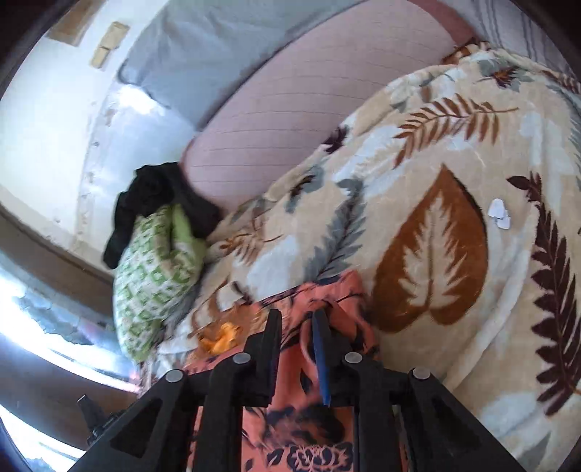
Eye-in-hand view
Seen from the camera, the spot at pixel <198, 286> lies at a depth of 499 mm.
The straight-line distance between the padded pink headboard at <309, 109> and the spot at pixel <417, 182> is 226 mm.
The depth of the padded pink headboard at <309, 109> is 319 mm.
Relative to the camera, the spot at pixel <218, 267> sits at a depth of 469 mm.
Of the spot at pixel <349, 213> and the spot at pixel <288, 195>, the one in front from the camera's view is the spot at pixel <349, 213>.
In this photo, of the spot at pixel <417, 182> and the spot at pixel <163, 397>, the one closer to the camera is the spot at pixel <163, 397>.
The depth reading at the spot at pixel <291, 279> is 297 mm.
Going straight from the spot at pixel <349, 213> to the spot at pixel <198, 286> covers 401 mm.
